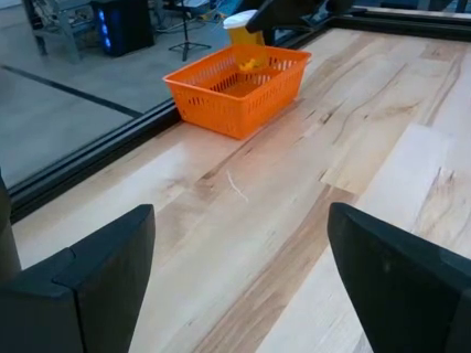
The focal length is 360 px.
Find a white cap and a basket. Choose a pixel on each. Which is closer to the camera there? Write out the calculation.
White cap: at (237, 21), depth ~ 41.5 cm
Basket: at (229, 98), depth ~ 36.0 cm
Compare the depths: 36.0 < 41.5
Closer to the camera: basket
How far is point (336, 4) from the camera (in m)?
0.37
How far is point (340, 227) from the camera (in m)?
0.10
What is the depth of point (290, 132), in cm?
39.4
